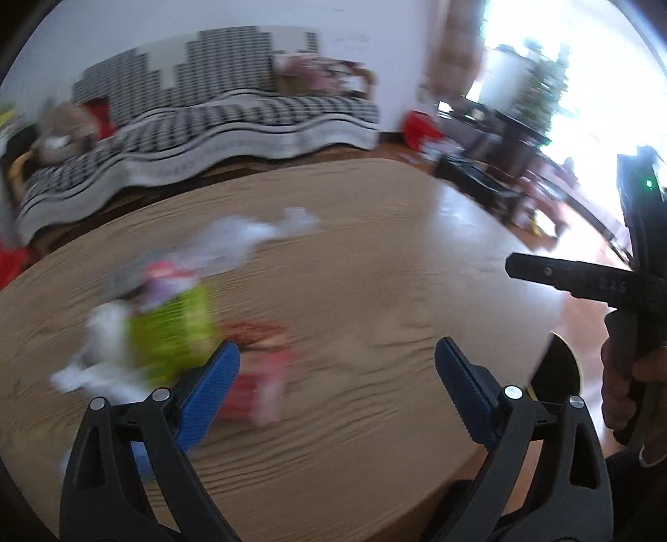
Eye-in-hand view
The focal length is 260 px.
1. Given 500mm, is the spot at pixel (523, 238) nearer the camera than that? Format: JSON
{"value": false}
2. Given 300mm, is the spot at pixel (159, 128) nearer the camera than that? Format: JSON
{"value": false}
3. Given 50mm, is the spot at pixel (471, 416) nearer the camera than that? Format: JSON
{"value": false}
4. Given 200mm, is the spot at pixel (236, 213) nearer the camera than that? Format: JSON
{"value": false}
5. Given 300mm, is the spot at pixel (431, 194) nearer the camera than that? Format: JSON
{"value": false}
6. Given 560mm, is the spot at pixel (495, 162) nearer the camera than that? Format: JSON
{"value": false}
